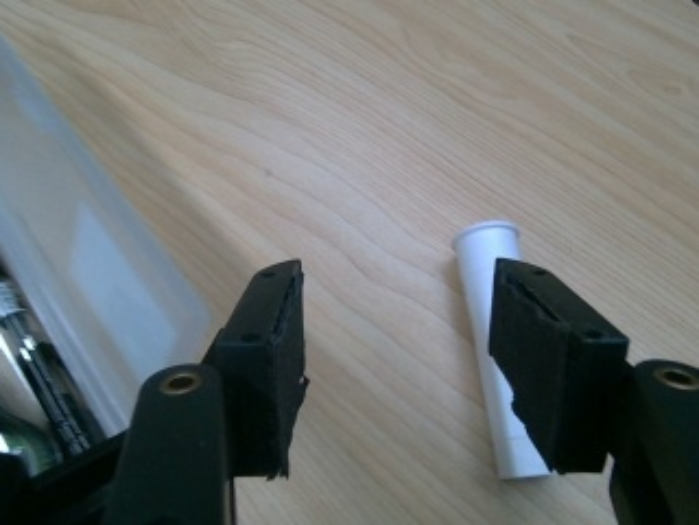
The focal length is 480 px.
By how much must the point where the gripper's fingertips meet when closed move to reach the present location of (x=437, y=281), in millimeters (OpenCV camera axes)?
(26, 1, 84)

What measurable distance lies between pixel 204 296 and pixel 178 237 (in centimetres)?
3.1

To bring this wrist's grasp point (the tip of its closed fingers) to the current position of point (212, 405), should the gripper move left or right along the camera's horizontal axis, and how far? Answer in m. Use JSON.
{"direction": "left", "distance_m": 0.029}

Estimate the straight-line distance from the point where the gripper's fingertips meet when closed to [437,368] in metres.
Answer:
0.079

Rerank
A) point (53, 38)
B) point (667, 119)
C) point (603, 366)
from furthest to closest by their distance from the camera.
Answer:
point (53, 38)
point (667, 119)
point (603, 366)

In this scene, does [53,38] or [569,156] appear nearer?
[569,156]

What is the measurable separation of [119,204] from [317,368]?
117 mm

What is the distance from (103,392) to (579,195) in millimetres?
215

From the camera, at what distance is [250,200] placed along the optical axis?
214 millimetres

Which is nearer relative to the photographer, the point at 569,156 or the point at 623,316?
the point at 623,316

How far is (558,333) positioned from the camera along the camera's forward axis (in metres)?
0.074

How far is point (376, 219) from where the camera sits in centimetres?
21.0

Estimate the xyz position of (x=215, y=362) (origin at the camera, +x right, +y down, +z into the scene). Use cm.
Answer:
(-2.1, 1.5, 7.3)

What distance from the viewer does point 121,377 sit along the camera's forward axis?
0.587 ft

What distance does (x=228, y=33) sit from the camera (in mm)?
264

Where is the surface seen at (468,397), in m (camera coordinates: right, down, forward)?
(0.044, 0.050, 0.175)

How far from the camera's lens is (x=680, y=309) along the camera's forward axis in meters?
0.190

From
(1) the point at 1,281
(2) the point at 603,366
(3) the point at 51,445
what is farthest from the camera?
(1) the point at 1,281

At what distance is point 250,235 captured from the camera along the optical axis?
0.677 feet

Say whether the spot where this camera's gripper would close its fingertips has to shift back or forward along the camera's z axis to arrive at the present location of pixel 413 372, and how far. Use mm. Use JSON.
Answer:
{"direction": "forward", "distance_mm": 67}

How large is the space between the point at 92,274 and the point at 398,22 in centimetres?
20.7

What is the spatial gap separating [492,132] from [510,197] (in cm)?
3.9

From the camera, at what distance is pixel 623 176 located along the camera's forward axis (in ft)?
0.723

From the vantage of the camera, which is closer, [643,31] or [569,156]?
[569,156]

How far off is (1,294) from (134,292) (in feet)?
0.155

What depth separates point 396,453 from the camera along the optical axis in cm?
16.6

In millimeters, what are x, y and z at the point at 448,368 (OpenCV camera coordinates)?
(38, 40, 180)
